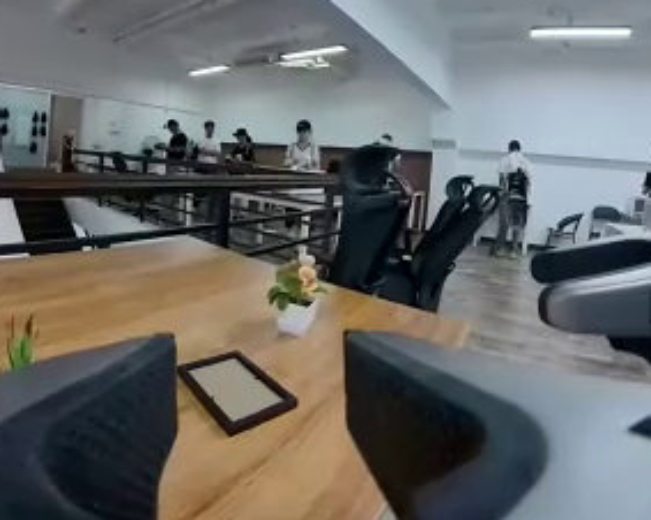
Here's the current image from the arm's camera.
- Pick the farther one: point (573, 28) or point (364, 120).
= point (364, 120)
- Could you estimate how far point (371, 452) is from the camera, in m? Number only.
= 0.09
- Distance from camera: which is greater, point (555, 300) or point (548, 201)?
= point (548, 201)
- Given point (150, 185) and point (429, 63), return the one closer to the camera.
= point (150, 185)
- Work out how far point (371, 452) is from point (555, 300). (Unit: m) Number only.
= 0.15
